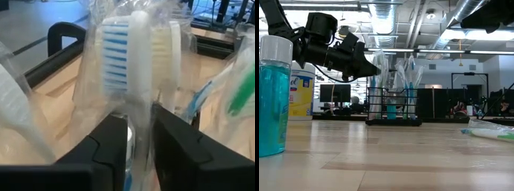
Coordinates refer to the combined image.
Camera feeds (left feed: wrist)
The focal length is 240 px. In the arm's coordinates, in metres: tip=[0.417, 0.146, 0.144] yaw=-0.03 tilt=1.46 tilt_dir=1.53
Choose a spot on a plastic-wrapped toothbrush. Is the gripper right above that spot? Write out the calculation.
Plastic-wrapped toothbrush: at (137, 51)
Going straight down, the gripper lands at: (139, 111)
Offset right in the picture ≈ -0.005 m
Offset up in the picture ≈ -0.005 m (measured in the arm's xy plane; from this camera angle, the point appears above the landing spot)
Picture right, in the arm's axes = (cos(yaw), sin(yaw)) = (cos(-0.03), sin(-0.03)) = (1.000, -0.030)
Picture up, in the arm's axes = (-sin(yaw), cos(yaw)) = (0.030, 1.000)
Move = offset right × picture right + offset up × picture up = -0.005 × (1.000, -0.030) + (-0.005) × (0.030, 1.000) = (-0.005, -0.005) m
Target = tip + move = (0.417, 0.146) + (-0.005, -0.005) = (0.412, 0.141) m
Length of the move = √((-0.005)² + (-0.005)²) = 0.007 m
Lined up (within 0.02 m)? 0.007 < 0.02, so yes
